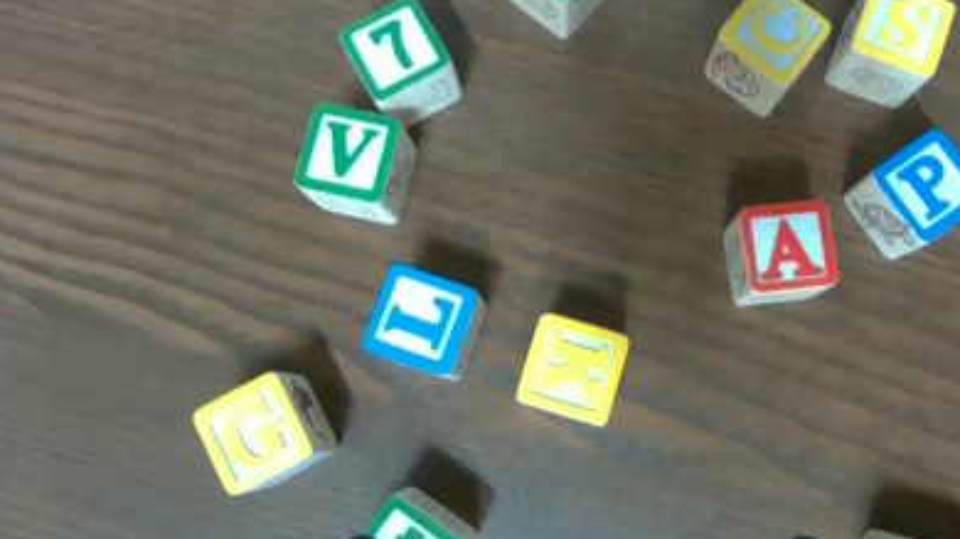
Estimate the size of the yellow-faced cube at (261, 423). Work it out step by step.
Real size ~ 3.2 cm
Edges: (243, 387), (287, 475)
Apparent size = sqrt((287 - 243)**2 + (475 - 387)**2) = 98 px
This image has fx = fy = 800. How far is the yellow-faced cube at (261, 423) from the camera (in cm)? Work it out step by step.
Distance = focal length * real size / apparent size = 800 * 3.2 / 98 = 26.1 cm
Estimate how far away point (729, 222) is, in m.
0.295
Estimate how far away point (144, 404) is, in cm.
28.4
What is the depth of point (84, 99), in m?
0.300
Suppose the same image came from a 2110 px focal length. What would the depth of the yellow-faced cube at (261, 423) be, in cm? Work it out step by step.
Distance = focal length * real size / apparent size = 2110 * 3.2 / 98 = 68.9 cm
